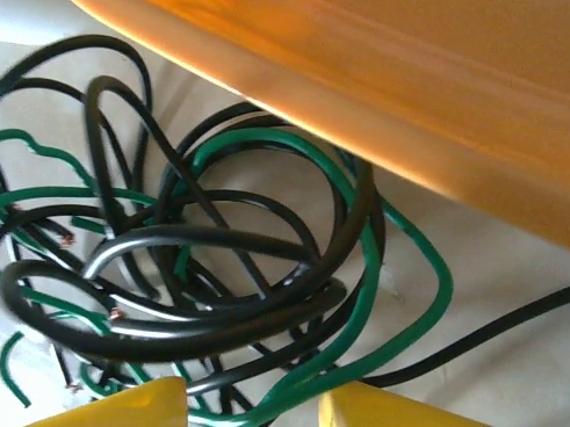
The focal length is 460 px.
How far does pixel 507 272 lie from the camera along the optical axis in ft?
0.37

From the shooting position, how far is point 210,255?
0.14 m

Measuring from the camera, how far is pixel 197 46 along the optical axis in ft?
0.21

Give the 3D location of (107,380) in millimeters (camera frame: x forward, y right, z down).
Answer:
(154, -62, 59)

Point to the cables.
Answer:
(193, 281)

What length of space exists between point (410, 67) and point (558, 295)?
0.06 metres

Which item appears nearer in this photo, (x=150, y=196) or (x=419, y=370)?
(x=419, y=370)

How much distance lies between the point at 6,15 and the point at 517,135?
0.441ft

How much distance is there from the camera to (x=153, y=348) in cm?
5.9

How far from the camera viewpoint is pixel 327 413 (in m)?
0.08

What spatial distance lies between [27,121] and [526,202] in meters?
0.18

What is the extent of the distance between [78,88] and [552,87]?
0.14 meters

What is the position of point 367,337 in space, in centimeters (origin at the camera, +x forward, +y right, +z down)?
(12.7, 2.3, 3.4)

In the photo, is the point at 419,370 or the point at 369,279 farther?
the point at 419,370

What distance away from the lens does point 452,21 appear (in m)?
0.11

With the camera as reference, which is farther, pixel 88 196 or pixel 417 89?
pixel 88 196

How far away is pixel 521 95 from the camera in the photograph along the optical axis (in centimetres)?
10.6

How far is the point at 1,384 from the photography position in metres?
0.19
